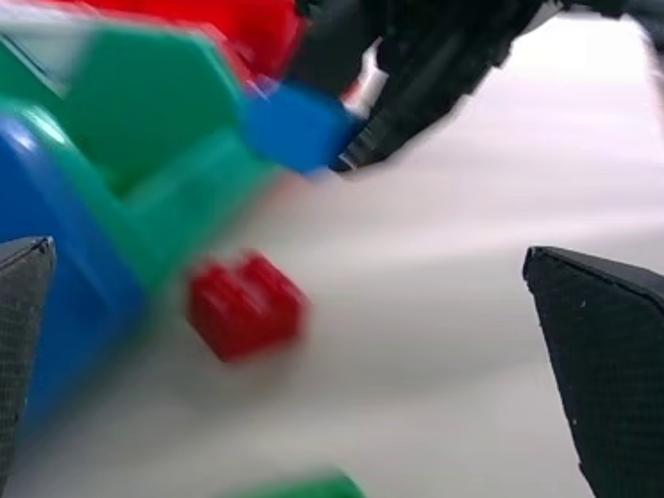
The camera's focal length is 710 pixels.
Prompt: Tell me the distance from the viewpoint to the small red brick at (247, 306). Measure in centimetres. Just the number.
Response: 22.3

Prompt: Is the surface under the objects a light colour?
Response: Yes, it's white or pale grey.

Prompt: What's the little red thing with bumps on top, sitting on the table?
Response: It's a small red toy brick with studs.

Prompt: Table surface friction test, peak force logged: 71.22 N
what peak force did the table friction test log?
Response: 71.22 N

Prompt: So how far away from us is point (252, 113) in this picture? Measure in centimetres. Just the number.
Response: 21.0

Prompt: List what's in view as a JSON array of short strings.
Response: ["black gripper fingers", "small red brick", "small blue block", "green bin", "blue bin", "red object at the top", "green object at the bottom edge", "white surface"]

